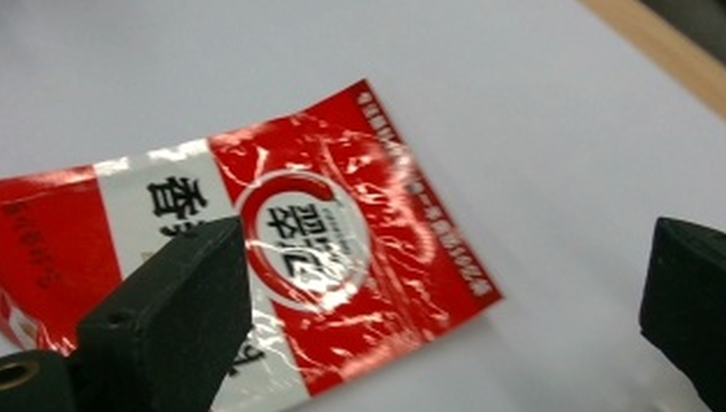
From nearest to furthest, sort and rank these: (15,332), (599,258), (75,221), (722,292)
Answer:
(722,292) < (15,332) < (75,221) < (599,258)

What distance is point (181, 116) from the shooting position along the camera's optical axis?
0.299 meters

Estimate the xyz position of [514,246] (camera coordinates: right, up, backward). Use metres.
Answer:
(0.085, -0.023, -0.275)

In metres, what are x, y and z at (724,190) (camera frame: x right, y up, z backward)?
(0.239, 0.010, -0.311)

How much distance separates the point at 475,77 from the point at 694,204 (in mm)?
165

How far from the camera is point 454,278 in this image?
0.805ft

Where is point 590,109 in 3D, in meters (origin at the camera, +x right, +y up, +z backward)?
(0.159, 0.067, -0.337)

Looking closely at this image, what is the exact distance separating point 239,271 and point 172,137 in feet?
0.720

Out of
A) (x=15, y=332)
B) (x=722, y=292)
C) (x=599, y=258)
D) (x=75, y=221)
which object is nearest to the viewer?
(x=722, y=292)

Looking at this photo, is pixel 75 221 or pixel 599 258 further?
pixel 599 258

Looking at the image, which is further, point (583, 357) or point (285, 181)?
point (285, 181)

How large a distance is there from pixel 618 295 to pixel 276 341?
0.184 meters

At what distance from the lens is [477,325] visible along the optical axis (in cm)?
24.9

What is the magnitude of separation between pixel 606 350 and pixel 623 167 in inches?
4.97

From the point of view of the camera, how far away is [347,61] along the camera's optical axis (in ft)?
1.104

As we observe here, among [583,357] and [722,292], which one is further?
[583,357]

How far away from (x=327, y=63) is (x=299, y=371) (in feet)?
0.652

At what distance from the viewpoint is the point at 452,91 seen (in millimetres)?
332

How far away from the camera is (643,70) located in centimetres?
36.5

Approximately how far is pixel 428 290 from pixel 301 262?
6.5 centimetres

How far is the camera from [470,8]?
0.380m

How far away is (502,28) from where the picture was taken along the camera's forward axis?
0.371m

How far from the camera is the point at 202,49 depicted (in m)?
0.328
